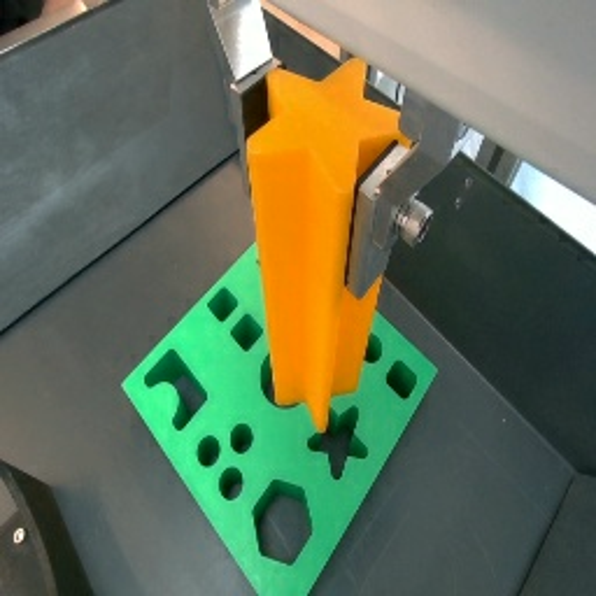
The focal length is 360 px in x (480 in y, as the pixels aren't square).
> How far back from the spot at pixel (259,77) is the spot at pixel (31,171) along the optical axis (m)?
My estimate is 0.323 m.
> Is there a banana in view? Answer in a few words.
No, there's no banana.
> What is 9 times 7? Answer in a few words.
It's 63.
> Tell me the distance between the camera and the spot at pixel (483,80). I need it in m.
Around 0.065 m.
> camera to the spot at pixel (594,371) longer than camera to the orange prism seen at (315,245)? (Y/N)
Y
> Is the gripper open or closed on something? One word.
Closed
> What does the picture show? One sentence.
A gripper holds an orange star-shaped prism above a green board with variously shaped holes, on a dark surface with dark walls around it.
